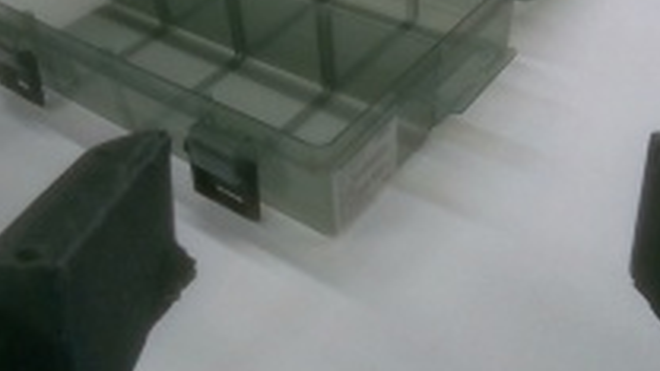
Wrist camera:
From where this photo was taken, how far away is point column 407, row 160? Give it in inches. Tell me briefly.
The range from the camera to point column 407, row 160 is 9.8 inches.
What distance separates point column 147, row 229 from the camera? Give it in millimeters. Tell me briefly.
Point column 147, row 229 has a depth from the camera of 89 millimeters.
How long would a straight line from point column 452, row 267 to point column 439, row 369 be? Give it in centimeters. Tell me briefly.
Point column 452, row 267 and point column 439, row 369 sit about 3.5 centimeters from each other.
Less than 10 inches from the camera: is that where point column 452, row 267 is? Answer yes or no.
yes
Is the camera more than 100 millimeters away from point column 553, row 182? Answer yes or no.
yes
